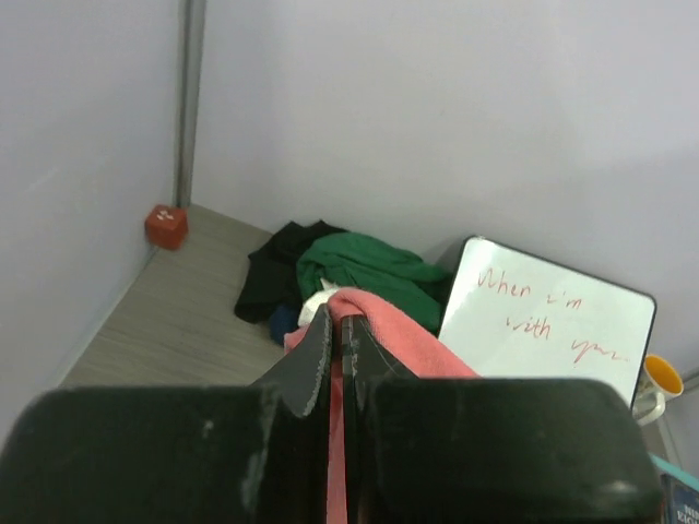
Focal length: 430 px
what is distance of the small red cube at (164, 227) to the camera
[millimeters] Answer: 754
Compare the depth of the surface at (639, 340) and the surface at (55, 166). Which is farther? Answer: surface at (639, 340)
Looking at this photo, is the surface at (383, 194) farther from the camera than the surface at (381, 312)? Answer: yes
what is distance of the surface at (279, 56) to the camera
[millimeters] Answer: 638
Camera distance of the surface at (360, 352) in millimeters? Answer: 101
